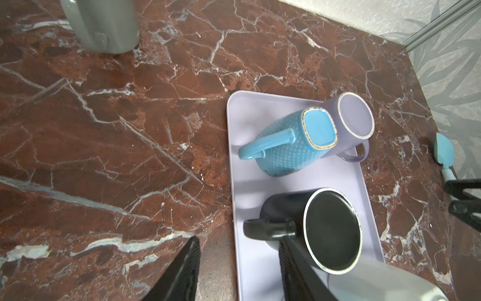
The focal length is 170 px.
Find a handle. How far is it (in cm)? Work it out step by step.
Pixel: (252, 149)
Opposite edges: (239, 157), (294, 133)
Size in the image = sqrt((294 - 239)^2 + (157 - 133)^2) = 60 px
True size ≈ 7.8 cm
Depth = focal length * true size / size in the image = 170 * 7.8 / 60 = 22.1 cm
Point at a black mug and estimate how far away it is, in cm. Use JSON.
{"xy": [314, 216], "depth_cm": 17.7}
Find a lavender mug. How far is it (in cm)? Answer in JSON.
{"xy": [348, 109], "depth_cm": 25.7}
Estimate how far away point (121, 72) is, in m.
0.25
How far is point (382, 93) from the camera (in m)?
0.46
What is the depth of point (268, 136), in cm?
20.9
